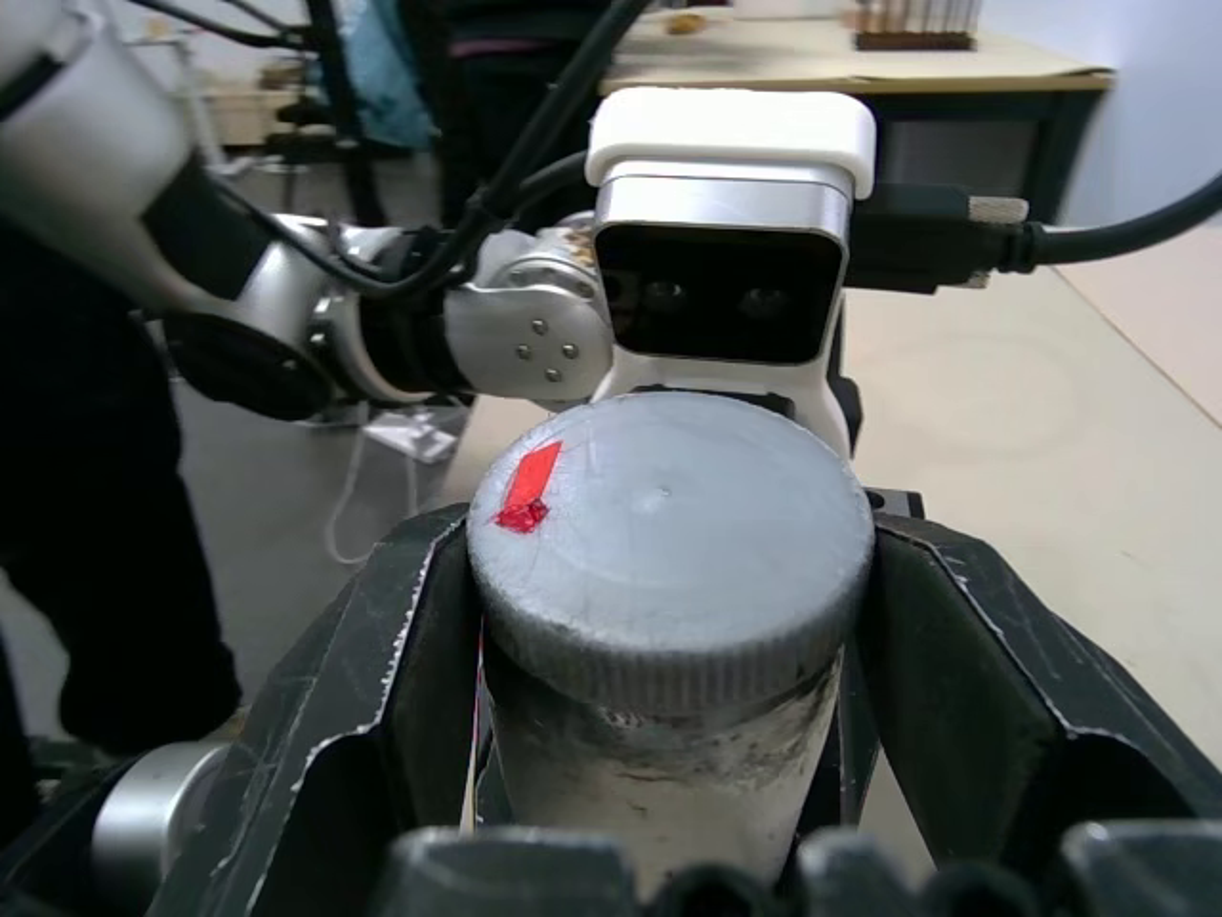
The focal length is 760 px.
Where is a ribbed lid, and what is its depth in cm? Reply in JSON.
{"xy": [684, 564], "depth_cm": 8.2}
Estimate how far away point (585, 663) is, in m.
0.075
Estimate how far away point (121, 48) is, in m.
0.240
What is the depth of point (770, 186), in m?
0.120
